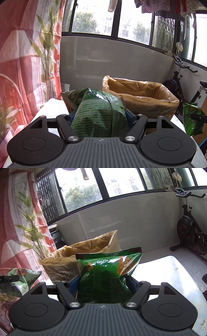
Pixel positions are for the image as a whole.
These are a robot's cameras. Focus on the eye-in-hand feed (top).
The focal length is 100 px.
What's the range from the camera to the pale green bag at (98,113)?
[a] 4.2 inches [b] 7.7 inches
[a] 4.2 inches
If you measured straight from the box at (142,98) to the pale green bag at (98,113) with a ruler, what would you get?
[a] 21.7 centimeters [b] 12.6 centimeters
[a] 21.7 centimeters
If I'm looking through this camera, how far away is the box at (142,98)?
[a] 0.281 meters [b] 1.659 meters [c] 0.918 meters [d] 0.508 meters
[a] 0.281 meters
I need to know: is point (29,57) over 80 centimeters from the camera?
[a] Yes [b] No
[b] No
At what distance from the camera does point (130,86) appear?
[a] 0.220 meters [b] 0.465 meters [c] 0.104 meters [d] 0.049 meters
[b] 0.465 meters
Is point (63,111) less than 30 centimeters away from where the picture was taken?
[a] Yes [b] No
[b] No
